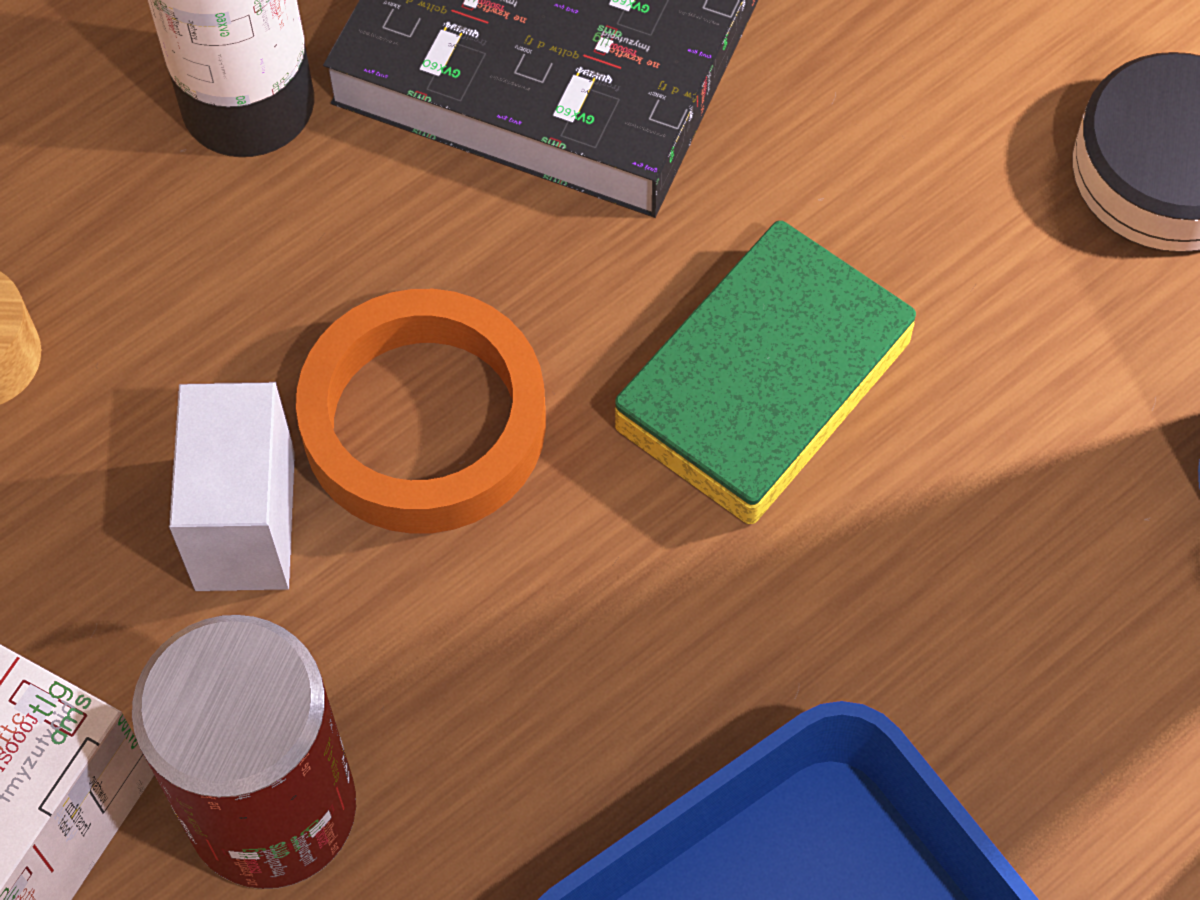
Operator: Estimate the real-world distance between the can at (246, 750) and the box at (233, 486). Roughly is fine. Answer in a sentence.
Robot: The segment joining the can at (246, 750) and the box at (233, 486) has a length of 14 cm.
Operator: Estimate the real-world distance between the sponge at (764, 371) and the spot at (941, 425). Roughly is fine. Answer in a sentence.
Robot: The segment joining the sponge at (764, 371) and the spot at (941, 425) has a length of 8 cm.
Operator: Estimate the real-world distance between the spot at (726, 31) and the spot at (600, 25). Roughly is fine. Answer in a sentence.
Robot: The segment joining the spot at (726, 31) and the spot at (600, 25) has a length of 6 cm.
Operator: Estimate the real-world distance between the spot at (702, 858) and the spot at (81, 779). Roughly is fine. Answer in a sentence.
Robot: The segment joining the spot at (702, 858) and the spot at (81, 779) has a length of 23 cm.
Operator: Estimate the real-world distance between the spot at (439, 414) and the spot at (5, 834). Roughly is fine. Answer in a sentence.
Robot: The segment joining the spot at (439, 414) and the spot at (5, 834) has a length of 26 cm.
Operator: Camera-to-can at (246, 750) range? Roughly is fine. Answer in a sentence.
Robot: The distance from the camera to the can at (246, 750) is 82 cm.
